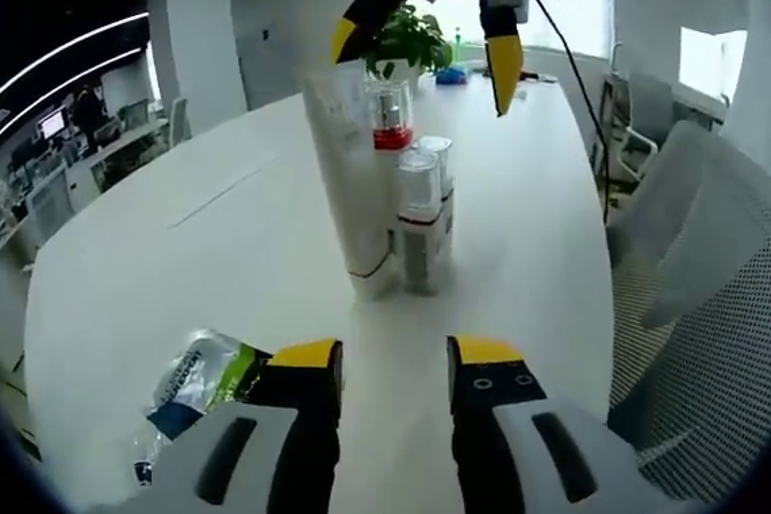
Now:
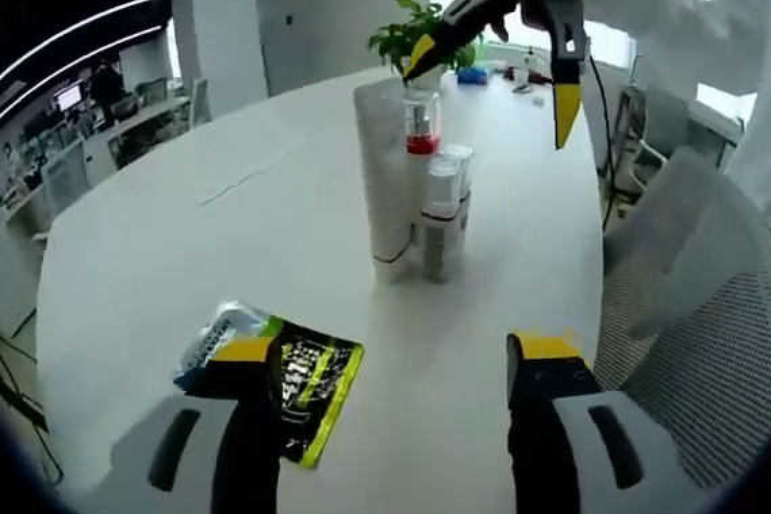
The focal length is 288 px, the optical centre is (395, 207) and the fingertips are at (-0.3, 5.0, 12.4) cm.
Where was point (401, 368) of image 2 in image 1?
[387, 395]
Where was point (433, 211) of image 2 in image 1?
[411, 214]
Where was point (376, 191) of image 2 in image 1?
[340, 194]
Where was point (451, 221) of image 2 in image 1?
[432, 224]
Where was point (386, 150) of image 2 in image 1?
[347, 146]
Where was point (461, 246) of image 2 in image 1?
[449, 252]
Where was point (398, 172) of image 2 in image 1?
[365, 171]
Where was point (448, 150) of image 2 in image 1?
[422, 143]
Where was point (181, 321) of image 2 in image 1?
[156, 349]
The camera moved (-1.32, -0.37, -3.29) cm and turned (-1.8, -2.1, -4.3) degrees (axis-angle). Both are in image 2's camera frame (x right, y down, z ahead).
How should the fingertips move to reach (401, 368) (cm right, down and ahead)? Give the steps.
In image 1: (387, 395)
Lens distortion: too large to triangulate
Estimated depth ≈ 20.4 cm
Right of the camera ≈ 0.4 cm
Down from the camera ≈ 12.8 cm
From the fingertips = (right, down, depth) - fingertips = (0.4, 12.8, 20.4) - (-0.3, 5.0, 12.4) = (0.7, 7.8, 8.0) cm
Between the fingers? no
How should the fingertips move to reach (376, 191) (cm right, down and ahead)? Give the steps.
In image 1: (340, 194)
Lens distortion: small
With the camera's turn undone = (340, 194) rotated by (1.8, 2.1, 4.3) degrees = (352, 181)
Parallax in x = 352 - 376 = -24 px
Pixels from centre = 352 - 395 = -43 px
Depth = (focal length · move right - pixels from centre · move ahead) / parallax = (288 · (-1.32) - (-43) · (-3.29)) / (-24) = (-380.16 - 141.47) / (-24) = -521.63 / (-24) = 21.7 cm
Right of the camera = (x - centre x) · depth / focal length = (376 - 395) · 21.7 / 288 = -1.4 cm
Down from the camera = (y - centre y) · depth / focal length = (191 - 207) · 21.7 / 288 = -1.2 cm
From the fingertips = (right, down, depth) - fingertips = (-1.4, -1.2, 21.7) - (-0.3, 5.0, 12.4) = (-1.1, -6.2, 9.3) cm
Between the fingers? no
